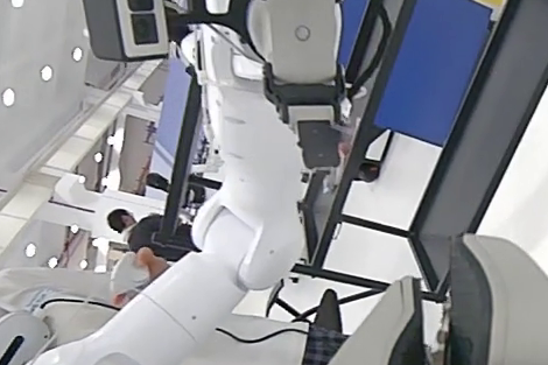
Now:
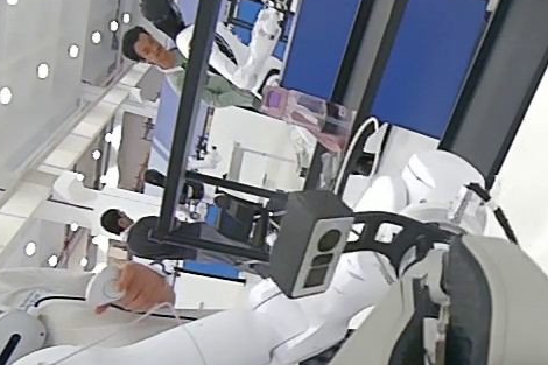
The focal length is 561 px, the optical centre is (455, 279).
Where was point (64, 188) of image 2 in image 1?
[66, 190]
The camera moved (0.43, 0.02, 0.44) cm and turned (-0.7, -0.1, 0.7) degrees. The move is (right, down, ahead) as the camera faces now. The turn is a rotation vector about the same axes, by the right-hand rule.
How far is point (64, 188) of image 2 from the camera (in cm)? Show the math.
In image 1: (66, 190)
Lens distortion: too large to triangulate
Estimated depth ≈ 484.0 cm
